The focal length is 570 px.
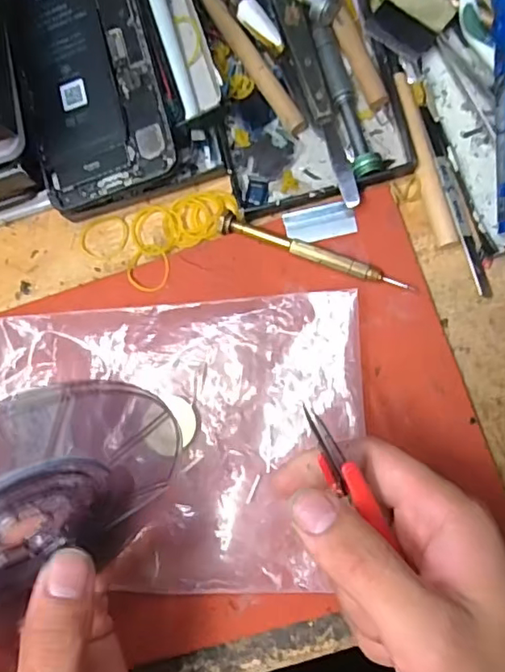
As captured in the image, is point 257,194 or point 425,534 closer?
point 425,534

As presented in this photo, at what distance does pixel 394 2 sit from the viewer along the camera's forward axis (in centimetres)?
31.0

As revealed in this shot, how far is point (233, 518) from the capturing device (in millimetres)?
290

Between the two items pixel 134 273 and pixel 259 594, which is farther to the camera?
pixel 134 273

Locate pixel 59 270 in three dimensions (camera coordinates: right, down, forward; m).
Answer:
(-0.113, -0.038, 0.333)

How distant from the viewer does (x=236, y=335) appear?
0.300 m

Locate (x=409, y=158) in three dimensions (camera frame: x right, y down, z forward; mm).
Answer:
(85, -97, 310)

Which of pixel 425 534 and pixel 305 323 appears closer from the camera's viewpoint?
pixel 425 534

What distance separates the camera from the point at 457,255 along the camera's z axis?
30.4 centimetres

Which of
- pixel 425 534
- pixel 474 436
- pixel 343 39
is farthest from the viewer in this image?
pixel 343 39

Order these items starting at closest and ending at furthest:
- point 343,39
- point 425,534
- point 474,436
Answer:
point 425,534, point 474,436, point 343,39

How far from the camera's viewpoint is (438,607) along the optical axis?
18.1 centimetres

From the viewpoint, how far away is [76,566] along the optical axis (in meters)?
0.205

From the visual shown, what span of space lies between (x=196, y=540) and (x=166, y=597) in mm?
33

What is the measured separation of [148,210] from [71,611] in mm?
215

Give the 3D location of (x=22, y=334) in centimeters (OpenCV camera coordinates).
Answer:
(-12.7, -0.1, 31.3)

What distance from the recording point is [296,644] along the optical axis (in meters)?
0.284

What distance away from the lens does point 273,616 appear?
0.285 metres

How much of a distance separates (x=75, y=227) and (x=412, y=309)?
199 mm

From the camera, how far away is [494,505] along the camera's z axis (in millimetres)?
278

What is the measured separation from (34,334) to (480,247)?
24.6cm

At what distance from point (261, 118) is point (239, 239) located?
0.072 metres

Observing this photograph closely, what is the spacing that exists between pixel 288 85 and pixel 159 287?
13.6 cm
